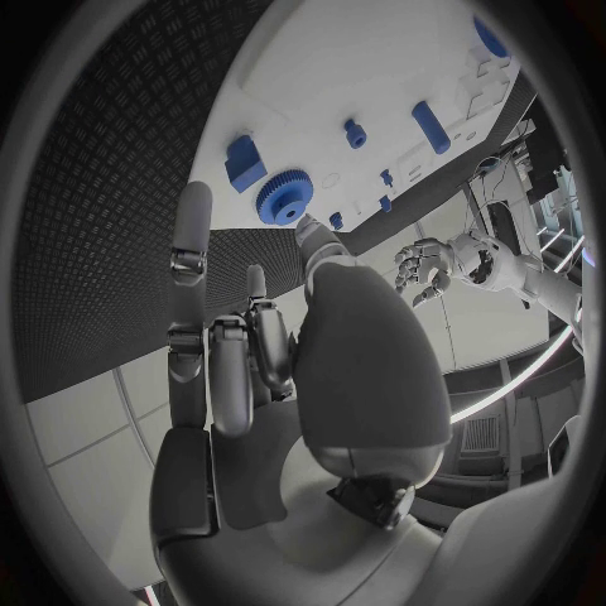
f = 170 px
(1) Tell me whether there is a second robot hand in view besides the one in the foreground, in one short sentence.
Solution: Yes, another robot hand is visible on the right.
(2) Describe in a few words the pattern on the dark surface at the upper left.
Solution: Repeating groups of short raised lines
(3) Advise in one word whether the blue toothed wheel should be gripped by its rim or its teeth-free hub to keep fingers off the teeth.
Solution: Hub
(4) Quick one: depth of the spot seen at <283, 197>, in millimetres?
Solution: 143
